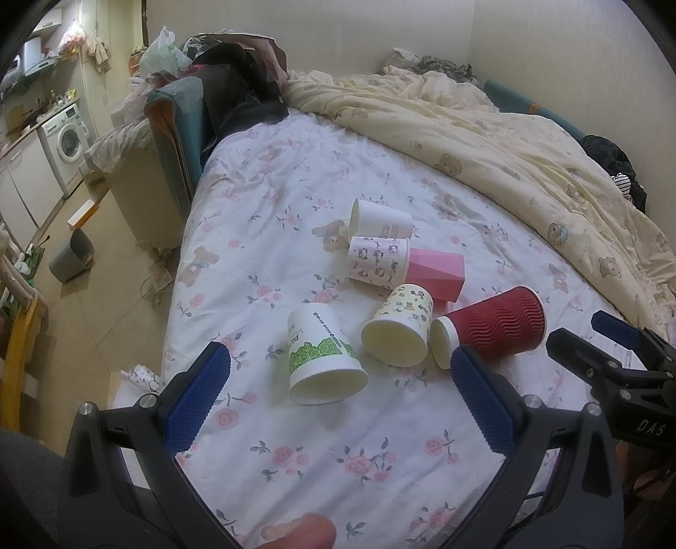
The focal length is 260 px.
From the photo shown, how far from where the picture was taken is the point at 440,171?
0.55 meters

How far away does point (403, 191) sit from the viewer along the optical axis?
0.49m

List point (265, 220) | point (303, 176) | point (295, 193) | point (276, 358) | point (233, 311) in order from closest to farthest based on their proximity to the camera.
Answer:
point (276, 358) < point (233, 311) < point (265, 220) < point (295, 193) < point (303, 176)

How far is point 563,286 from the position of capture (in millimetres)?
349

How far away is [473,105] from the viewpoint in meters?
0.94

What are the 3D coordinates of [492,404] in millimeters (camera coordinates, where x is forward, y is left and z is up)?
(70, -53, -46)

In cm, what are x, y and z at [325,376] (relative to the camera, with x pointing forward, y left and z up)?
(22.1, 1.2, -9.5)

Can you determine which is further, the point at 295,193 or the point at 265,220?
the point at 295,193

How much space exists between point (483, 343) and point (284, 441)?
0.22 meters

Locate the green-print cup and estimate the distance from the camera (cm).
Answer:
[319,355], 20.3 cm

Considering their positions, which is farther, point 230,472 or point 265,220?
point 265,220

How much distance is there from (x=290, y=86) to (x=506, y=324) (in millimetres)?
1032

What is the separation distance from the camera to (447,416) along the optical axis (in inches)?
9.10

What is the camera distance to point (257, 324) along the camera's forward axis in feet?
0.92

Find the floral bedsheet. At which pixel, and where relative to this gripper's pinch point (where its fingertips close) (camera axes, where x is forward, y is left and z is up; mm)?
(271, 186), offset (322, 126, 192)

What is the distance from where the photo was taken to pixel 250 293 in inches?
12.07

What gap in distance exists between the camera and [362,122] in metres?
0.63

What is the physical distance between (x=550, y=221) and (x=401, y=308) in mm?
425

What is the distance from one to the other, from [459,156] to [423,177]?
0.10 metres
